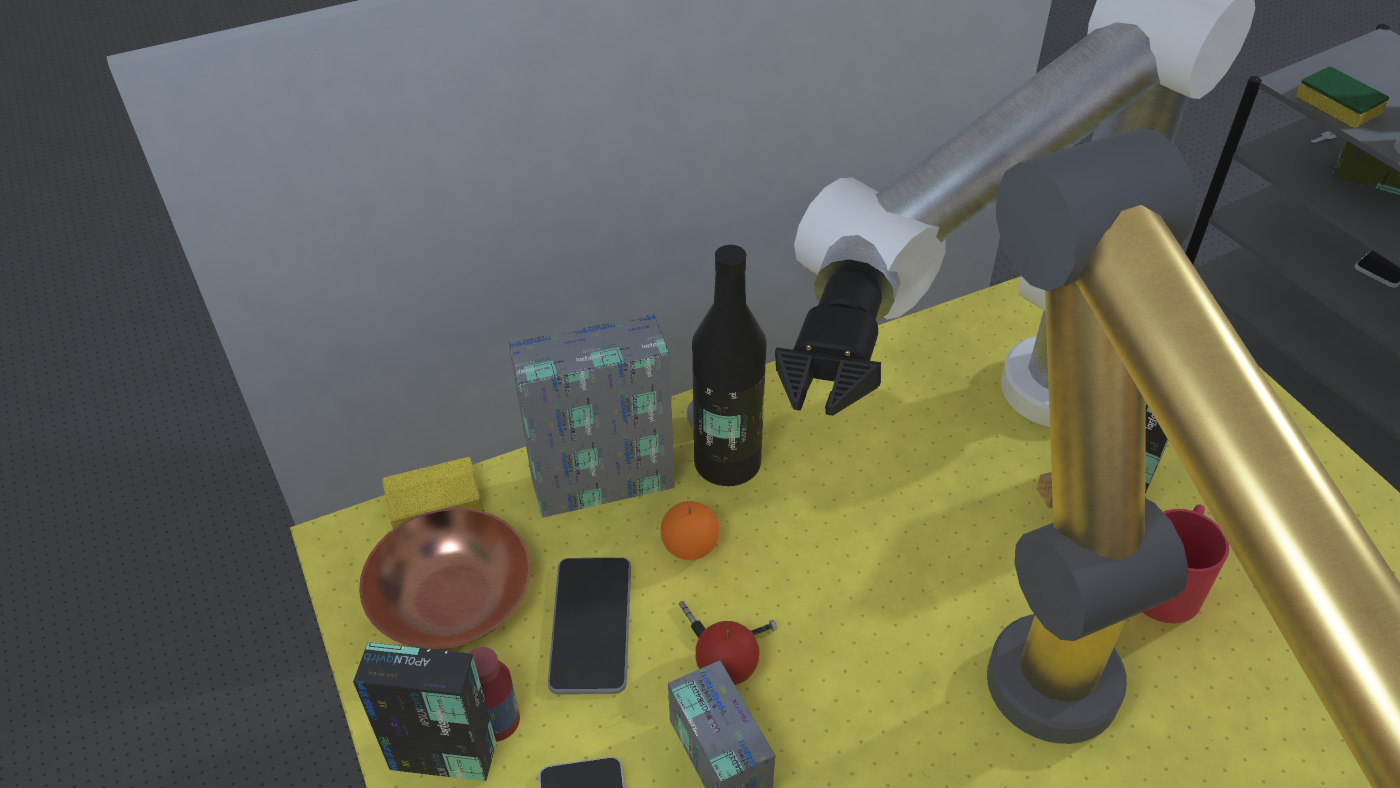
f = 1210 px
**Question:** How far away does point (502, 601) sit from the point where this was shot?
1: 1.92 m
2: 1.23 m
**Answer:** 2

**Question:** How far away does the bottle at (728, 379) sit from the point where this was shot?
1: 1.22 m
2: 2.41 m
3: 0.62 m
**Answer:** 1

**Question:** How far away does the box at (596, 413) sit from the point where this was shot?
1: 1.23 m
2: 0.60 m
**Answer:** 1

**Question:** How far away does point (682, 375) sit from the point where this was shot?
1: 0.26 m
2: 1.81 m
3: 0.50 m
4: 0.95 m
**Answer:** 2

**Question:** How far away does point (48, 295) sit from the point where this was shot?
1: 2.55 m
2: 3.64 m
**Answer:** 1

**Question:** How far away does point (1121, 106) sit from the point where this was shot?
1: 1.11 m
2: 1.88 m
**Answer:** 1

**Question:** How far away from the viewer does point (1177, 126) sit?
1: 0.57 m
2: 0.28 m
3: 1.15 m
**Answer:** 3

